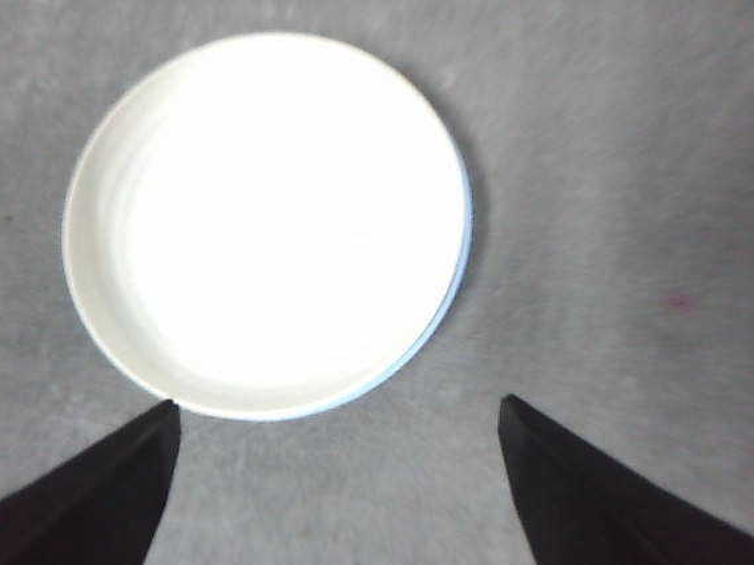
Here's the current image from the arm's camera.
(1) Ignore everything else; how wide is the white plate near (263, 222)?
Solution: 8.6 inches
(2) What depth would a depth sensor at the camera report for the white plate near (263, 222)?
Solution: 13.1 inches
